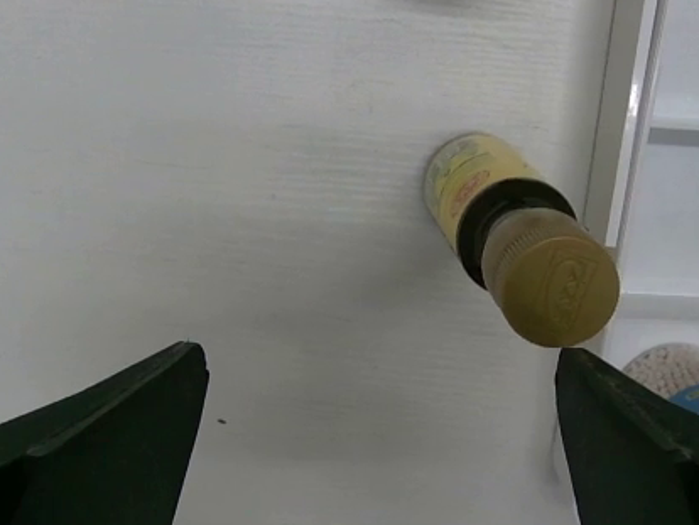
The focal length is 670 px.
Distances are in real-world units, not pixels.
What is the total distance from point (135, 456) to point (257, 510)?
0.251 m

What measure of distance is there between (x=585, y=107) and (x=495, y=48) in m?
0.047

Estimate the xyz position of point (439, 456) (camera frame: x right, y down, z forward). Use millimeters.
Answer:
(46, 99, 332)

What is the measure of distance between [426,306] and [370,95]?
9.9 cm

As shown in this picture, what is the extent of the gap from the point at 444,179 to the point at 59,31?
171 millimetres

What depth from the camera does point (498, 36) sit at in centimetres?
27.5

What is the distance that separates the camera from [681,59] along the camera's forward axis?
265 mm

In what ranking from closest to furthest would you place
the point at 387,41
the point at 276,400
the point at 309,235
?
the point at 387,41 → the point at 309,235 → the point at 276,400

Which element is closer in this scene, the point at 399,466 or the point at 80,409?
the point at 80,409

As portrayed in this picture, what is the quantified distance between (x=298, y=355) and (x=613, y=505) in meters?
0.226

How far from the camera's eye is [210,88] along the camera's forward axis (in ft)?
0.940

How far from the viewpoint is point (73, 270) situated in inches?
12.30

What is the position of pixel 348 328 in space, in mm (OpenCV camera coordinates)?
(0, 31, 314)

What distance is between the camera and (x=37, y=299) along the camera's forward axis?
317mm

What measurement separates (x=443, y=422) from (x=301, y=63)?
0.597 feet

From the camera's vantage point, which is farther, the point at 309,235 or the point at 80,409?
the point at 309,235

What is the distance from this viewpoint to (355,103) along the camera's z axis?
28.5 centimetres

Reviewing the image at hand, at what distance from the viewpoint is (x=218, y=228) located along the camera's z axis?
303 mm

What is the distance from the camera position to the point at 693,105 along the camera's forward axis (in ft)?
0.888

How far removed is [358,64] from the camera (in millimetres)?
281

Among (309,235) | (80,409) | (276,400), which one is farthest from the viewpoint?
(276,400)

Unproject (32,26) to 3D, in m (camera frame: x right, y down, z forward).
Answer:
(-0.129, -0.096, 0.283)

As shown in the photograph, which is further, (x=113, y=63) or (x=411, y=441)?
(x=411, y=441)
